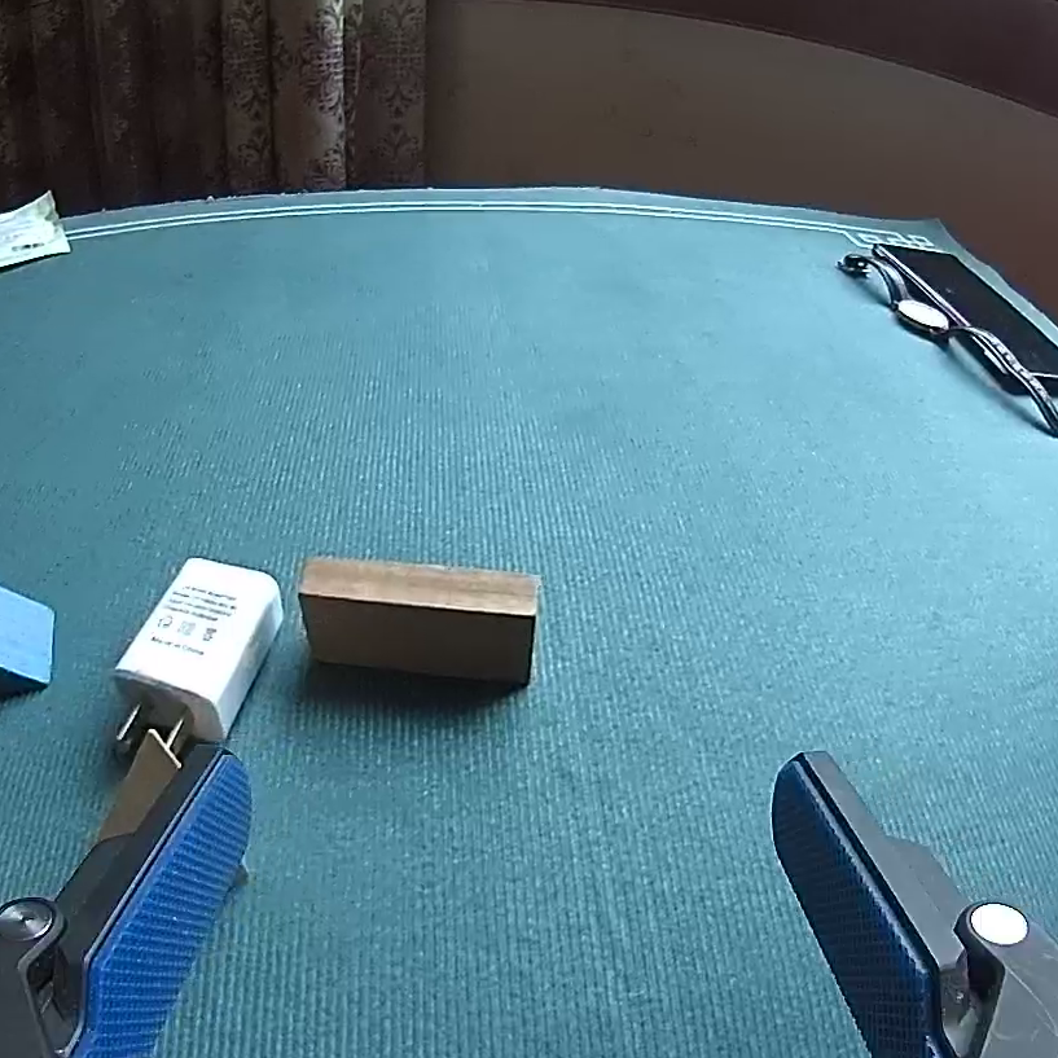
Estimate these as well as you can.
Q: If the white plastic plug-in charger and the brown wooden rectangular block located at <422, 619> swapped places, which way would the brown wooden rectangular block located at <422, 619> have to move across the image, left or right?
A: Left
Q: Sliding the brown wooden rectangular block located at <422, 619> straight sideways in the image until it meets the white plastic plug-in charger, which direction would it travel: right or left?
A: Left
